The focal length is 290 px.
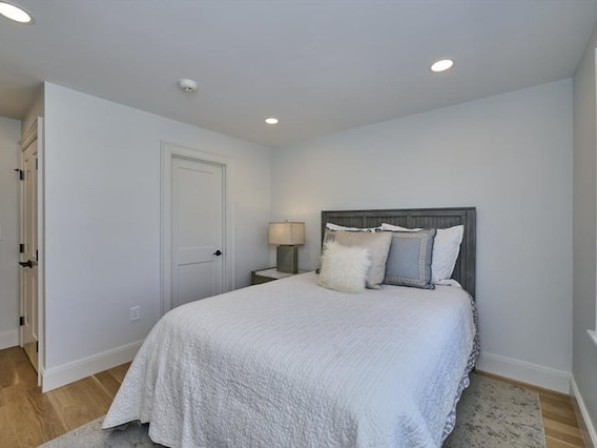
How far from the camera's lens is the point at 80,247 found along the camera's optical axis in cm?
234

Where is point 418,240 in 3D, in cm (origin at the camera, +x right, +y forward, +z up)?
(98, 237, -13)

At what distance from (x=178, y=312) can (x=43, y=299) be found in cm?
132

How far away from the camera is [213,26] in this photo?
5.10 ft

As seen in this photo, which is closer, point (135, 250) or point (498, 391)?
point (498, 391)

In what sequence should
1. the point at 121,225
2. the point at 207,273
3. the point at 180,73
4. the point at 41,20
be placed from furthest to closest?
the point at 207,273, the point at 121,225, the point at 180,73, the point at 41,20

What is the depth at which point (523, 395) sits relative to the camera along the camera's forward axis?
210 centimetres

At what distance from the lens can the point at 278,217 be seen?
13.1ft

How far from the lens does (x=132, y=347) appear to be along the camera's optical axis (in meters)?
2.69

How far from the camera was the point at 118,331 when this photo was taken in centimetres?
259

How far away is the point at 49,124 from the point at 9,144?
1264mm

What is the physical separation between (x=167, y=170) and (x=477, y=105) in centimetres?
292

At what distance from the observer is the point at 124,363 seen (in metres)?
2.62

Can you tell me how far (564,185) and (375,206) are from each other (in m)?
1.47

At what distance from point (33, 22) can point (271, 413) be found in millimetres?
2246

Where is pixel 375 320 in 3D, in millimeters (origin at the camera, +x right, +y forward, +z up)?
(413, 1550, -515)

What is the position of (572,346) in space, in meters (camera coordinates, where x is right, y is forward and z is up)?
(1.97, 2.09, -0.88)

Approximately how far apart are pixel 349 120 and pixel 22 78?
105 inches

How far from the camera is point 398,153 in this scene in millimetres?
2904

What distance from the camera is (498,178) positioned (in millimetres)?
2380

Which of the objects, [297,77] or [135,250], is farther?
[135,250]

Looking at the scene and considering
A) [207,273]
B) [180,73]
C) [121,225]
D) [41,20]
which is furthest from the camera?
[207,273]

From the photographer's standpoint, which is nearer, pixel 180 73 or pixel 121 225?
pixel 180 73
